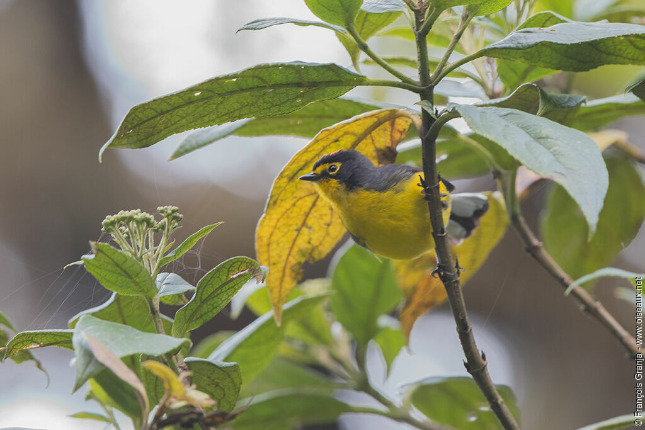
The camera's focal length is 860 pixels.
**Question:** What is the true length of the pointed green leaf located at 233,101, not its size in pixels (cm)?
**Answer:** 11.3 centimetres

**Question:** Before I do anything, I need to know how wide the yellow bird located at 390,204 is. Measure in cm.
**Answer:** 5.2 centimetres

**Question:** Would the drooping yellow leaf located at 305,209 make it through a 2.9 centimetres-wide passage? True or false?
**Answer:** False

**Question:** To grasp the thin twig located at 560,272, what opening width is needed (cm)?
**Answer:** 0.6 centimetres

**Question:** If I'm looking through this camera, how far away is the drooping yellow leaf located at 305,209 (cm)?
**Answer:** 42.4 centimetres

